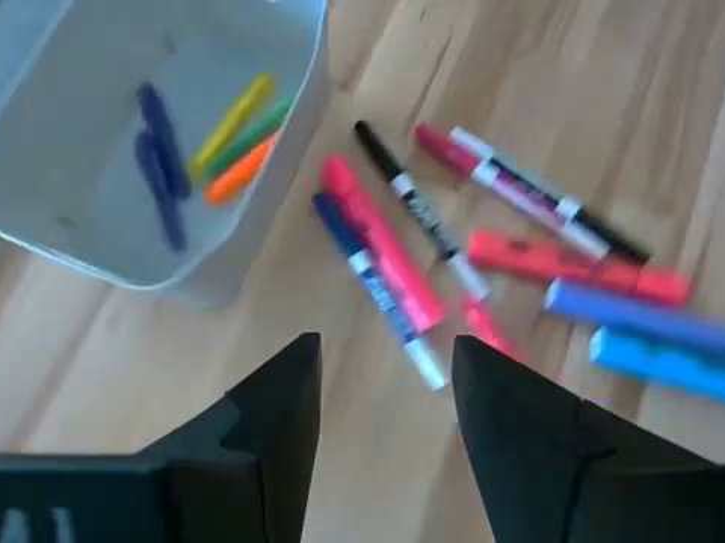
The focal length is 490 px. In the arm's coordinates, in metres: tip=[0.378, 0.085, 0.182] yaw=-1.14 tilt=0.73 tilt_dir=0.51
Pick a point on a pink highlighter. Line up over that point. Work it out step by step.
Pink highlighter: at (410, 284)
Spot straight below the gripper: (394, 425)
Error right in the image ≈ 0.011 m
Error up in the image ≈ 0.074 m
Image right, in the arm's axes = (cos(yaw), sin(yaw)) = (cos(-1.14), sin(-1.14)) = (0.418, -0.909)
Image up, in the arm's axes = (-sin(yaw), cos(yaw)) = (0.909, 0.418)
Move = error right × image right + error up × image up = 0.011 × (0.418, -0.909) + 0.074 × (0.909, 0.418) = (0.072, 0.021) m
New position = tip + move = (0.378, 0.085) + (0.072, 0.021) = (0.450, 0.106) m
Distance to move = √(0.072² + 0.021²) = 0.075 m
Lined up already (within 0.02 m)? 0.075 ≥ 0.02, so no
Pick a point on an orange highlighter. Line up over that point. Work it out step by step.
Orange highlighter: at (237, 175)
Spot straight below the gripper: (394, 425)
Error right in the image ≈ -0.093 m
Error up in the image ≈ 0.150 m
Image right, in the arm's axes = (cos(yaw), sin(yaw)) = (cos(-1.14), sin(-1.14)) = (0.418, -0.909)
Image up, in the arm's axes = (-sin(yaw), cos(yaw)) = (0.909, 0.418)
Move = error right × image right + error up × image up = -0.093 × (0.418, -0.909) + 0.150 × (0.909, 0.418) = (0.097, 0.147) m
New position = tip + move = (0.378, 0.085) + (0.097, 0.147) = (0.475, 0.232) m
Distance to move = √(0.097² + 0.147²) = 0.176 m
Lined up already (within 0.02 m)? 0.176 ≥ 0.02, so no
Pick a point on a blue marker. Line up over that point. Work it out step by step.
Blue marker: at (419, 352)
Spot straight below the gripper: (394, 425)
Error right in the image ≈ 0.014 m
Error up in the image ≈ 0.039 m
Image right, in the arm's axes = (cos(yaw), sin(yaw)) = (cos(-1.14), sin(-1.14)) = (0.418, -0.909)
Image up, in the arm's axes = (-sin(yaw), cos(yaw)) = (0.909, 0.418)
Move = error right × image right + error up × image up = 0.014 × (0.418, -0.909) + 0.039 × (0.909, 0.418) = (0.041, 0.004) m
New position = tip + move = (0.378, 0.085) + (0.041, 0.004) = (0.419, 0.089) m
Distance to move = √(0.041² + 0.004²) = 0.041 m
Lined up already (within 0.02 m)? 0.041 ≥ 0.02, so no
